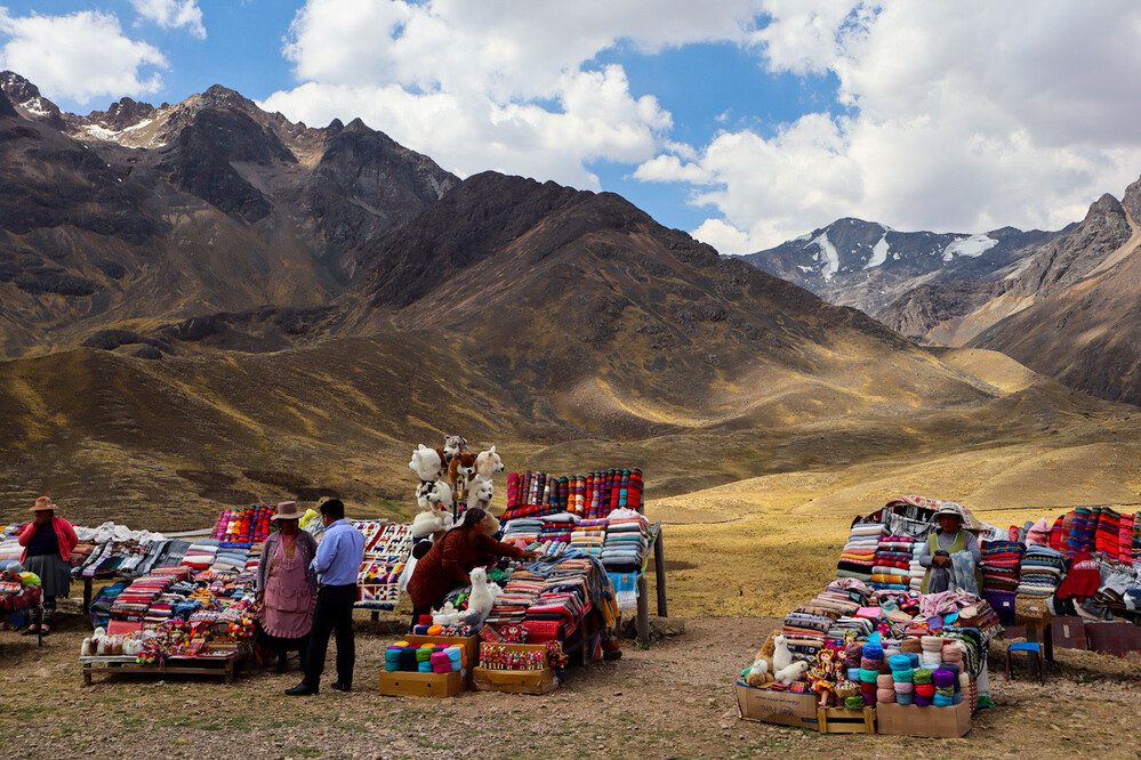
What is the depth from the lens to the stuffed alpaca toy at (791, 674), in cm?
759.4
